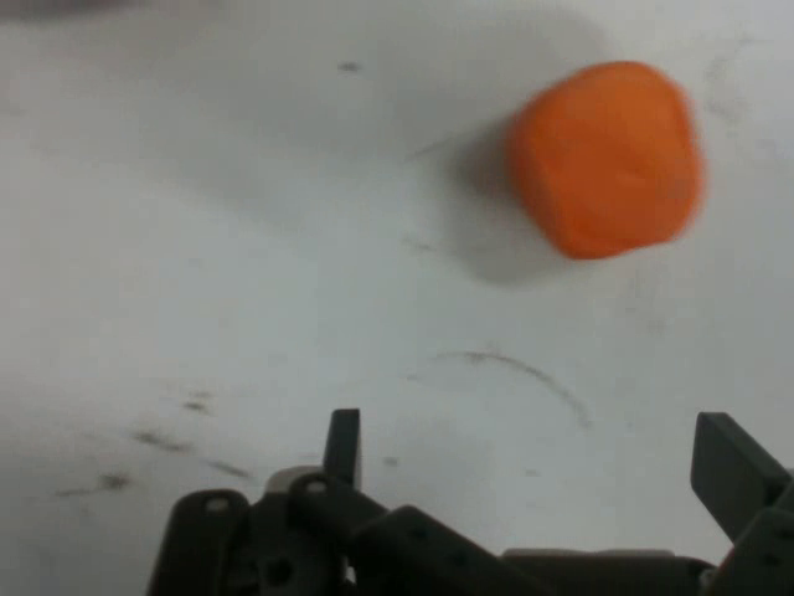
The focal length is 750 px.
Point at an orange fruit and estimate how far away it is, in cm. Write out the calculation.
Location: (608, 155)
Opposite edges: (580, 71), (630, 251)
Span in pixels = √((630 - 580)² + (251 - 71)²) = 187 px
Real span ≈ 6.1 cm
Depth = focal length · real span / span in pixels = 750 · 6.1 / 187 = 24.5 cm
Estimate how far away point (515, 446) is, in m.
0.310
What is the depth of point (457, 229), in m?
0.293
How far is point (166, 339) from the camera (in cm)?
29.7
